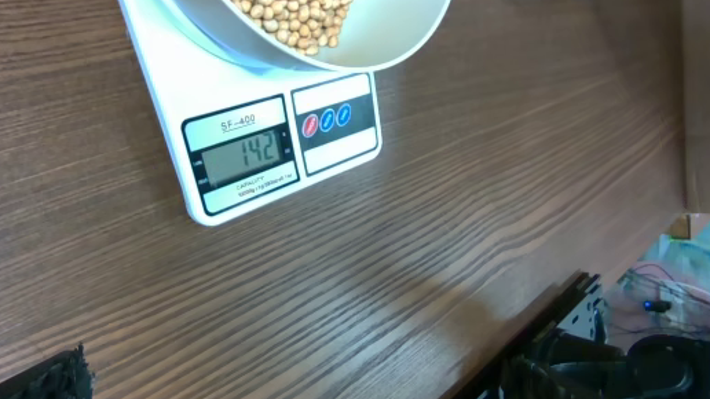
Tell me if the tool tip is pointed at the scale at (269, 127) with no more than 50 mm of miss.
[a] Yes [b] No
a
Is the display at (244, 156) leftward or rightward of the gripper?
[a] right [b] left
b
how far forward along the tool axis is the scale at (269, 127) relative to the finger tips
[a] 110 mm [b] 191 mm [c] 333 mm [d] 63 mm
b
Along the approach direction, how far must the gripper still advance to reach the display at (244, 156)?
[a] 336 mm [b] 178 mm [c] 95 mm
b
